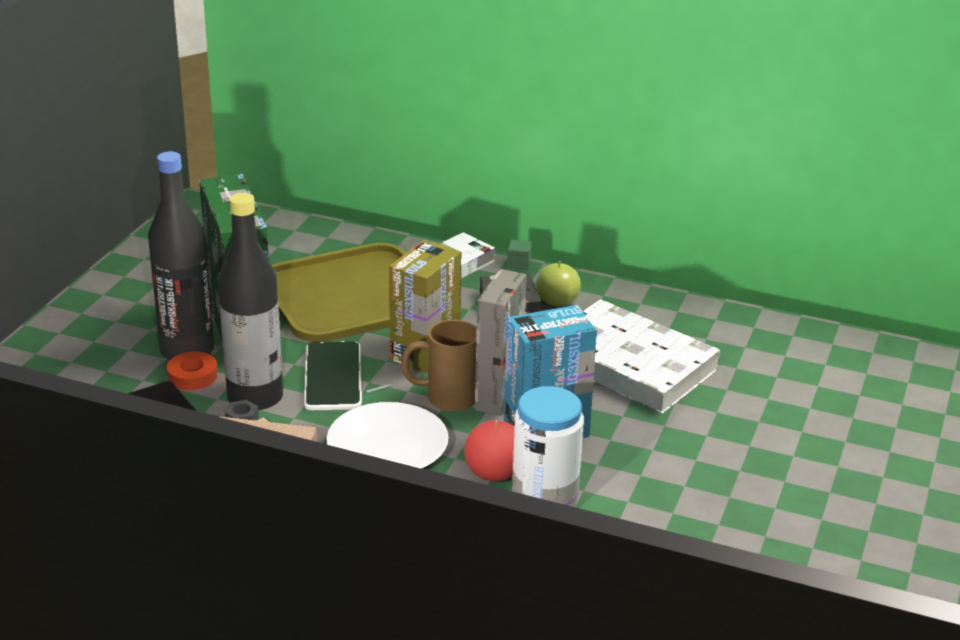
Estimate how far the plate at (391,433) lies from the point at (868,131) in the physical scene.
I get 2.8 ft.

Estimate how far from the lens the box at (422,297) is.
Somewhere near 6.9 ft.

Please give distance of the box at (422,297) from the point at (759,345).
1.7 ft

What's the z-distance of the tray at (336,292) from the camera?
Depth: 7.7 ft.

Which object lies further away from the lens, the plate at (391,433) or the point at (702,235)?
the point at (702,235)

How far back from the lens is the bottle at (179,268)?
It's roughly 6.9 ft from the lens.

